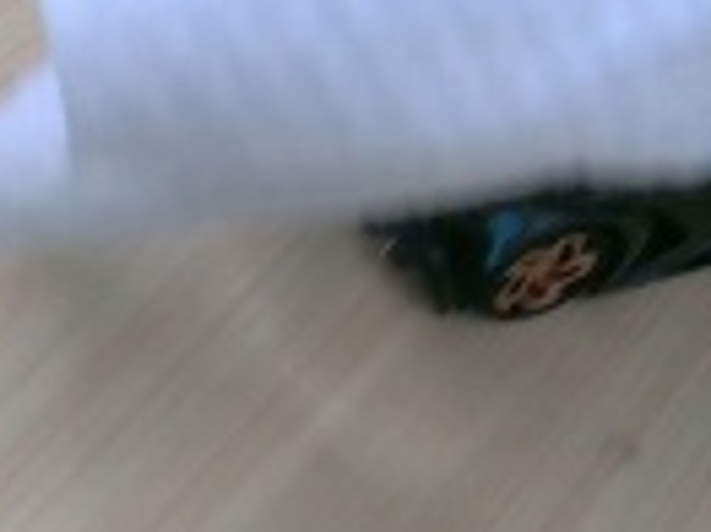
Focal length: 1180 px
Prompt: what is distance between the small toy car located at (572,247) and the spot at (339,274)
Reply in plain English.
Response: Estimated: 36 mm.

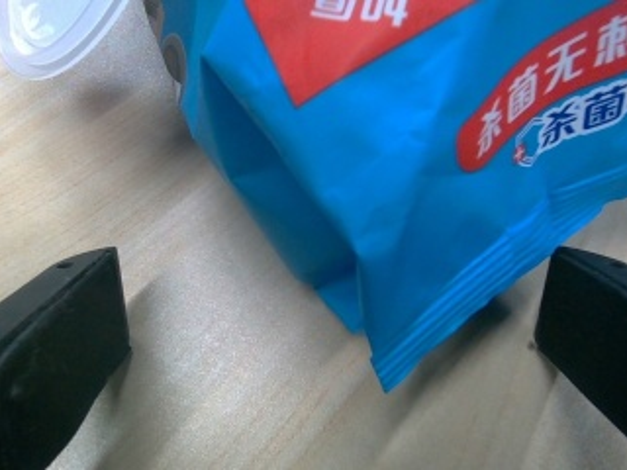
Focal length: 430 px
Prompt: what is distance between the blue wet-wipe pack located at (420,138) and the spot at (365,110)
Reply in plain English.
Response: Estimated: 9 mm.

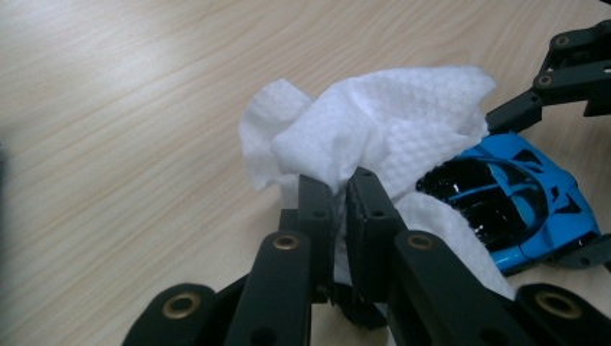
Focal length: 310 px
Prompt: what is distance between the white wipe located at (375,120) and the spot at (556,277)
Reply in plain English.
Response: Estimated: 130 mm.

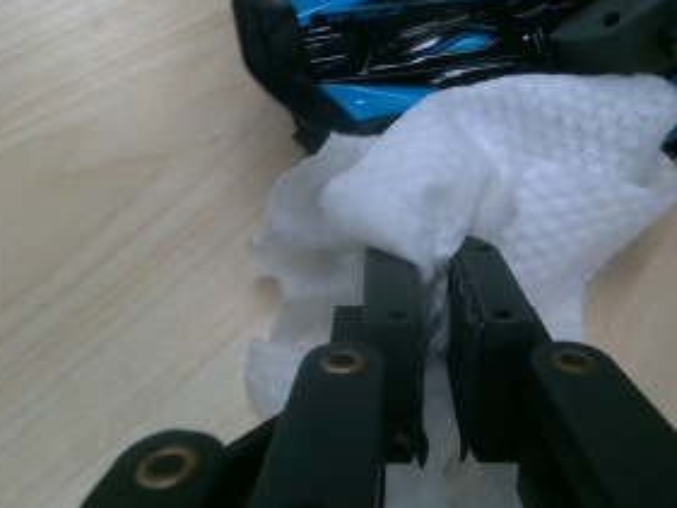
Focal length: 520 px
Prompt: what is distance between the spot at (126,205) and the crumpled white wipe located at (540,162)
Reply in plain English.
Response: Estimated: 92 mm.

